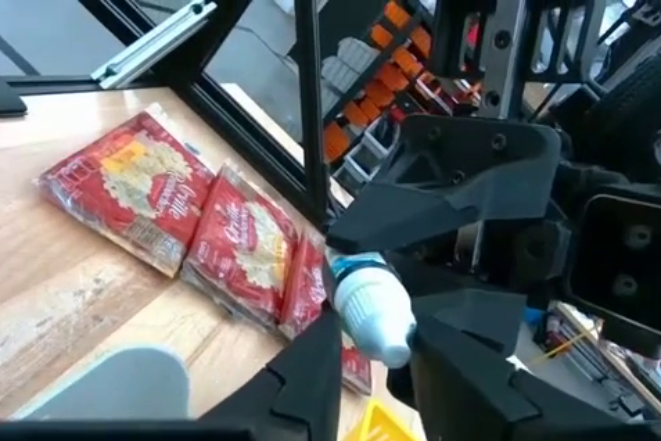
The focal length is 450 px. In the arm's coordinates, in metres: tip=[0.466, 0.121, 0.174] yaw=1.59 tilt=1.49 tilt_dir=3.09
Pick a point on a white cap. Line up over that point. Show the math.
White cap: at (373, 308)
Spot straight below the gripper: (373, 327)
Offset right in the image ≈ -0.009 m
Offset up in the image ≈ -0.010 m, ignoring height (the point only appears above the landing spot because of the viewpoint)
Image right, in the arm's axes = (cos(yaw), sin(yaw)) = (cos(1.59), sin(1.59)) = (-0.019, 1.000)
Image up, in the arm's axes = (-sin(yaw), cos(yaw)) = (-1.000, -0.019)
Move = offset right × image right + offset up × image up = -0.009 × (-0.019, 1.000) + (-0.010) × (-1.000, -0.019) = (0.010, -0.009) m
Goal = tip + move = (0.466, 0.121) + (0.010, -0.009) = (0.476, 0.112) m
Distance to move = √(0.010² + (-0.009)²) = 0.013 m
Already lined up (within 0.02 m)? 0.013 < 0.02, so yes
